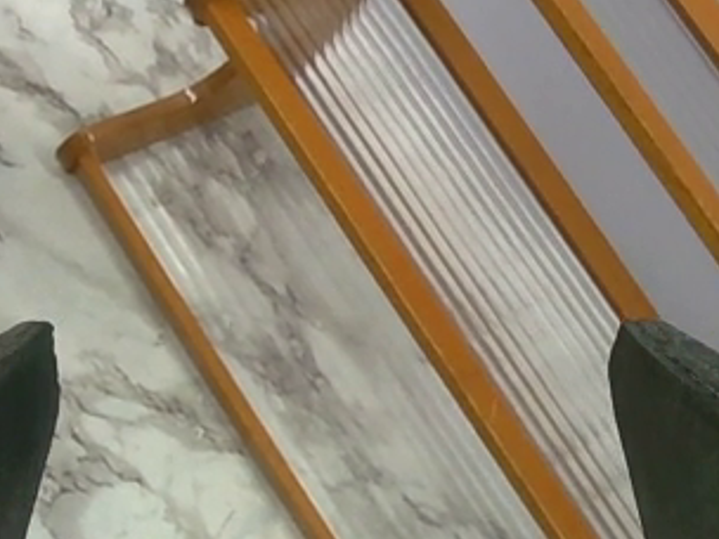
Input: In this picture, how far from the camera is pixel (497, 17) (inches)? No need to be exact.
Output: Estimated at 27 inches.
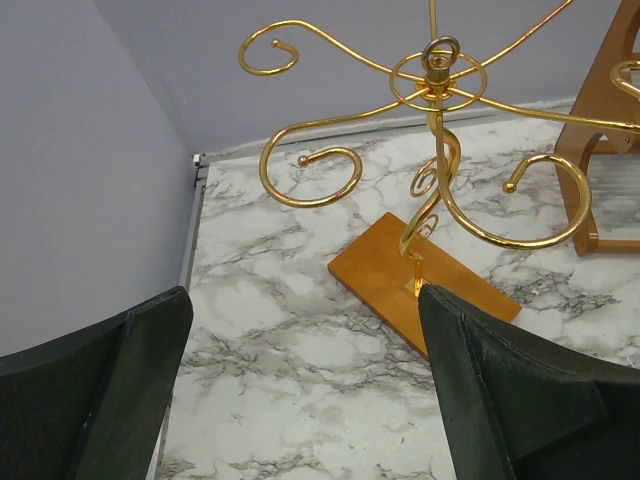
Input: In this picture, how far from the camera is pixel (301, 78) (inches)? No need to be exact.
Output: Estimated at 24 inches.
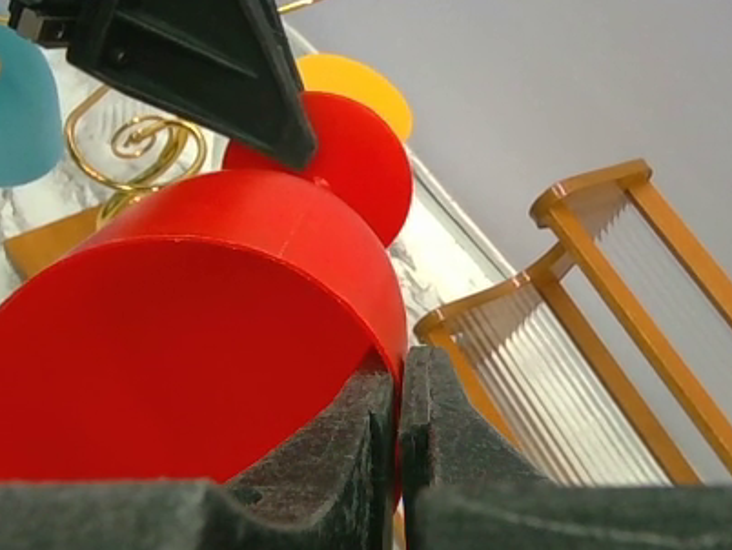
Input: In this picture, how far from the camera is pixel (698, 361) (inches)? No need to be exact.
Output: Estimated at 18 inches.
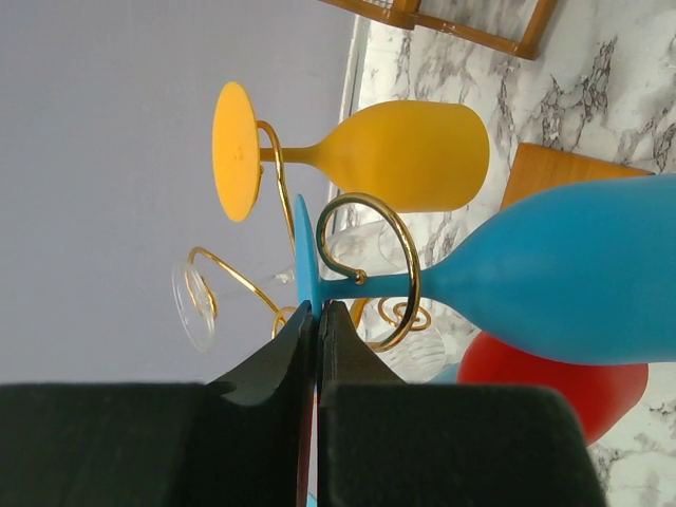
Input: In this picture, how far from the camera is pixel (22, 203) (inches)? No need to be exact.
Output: Estimated at 18 inches.
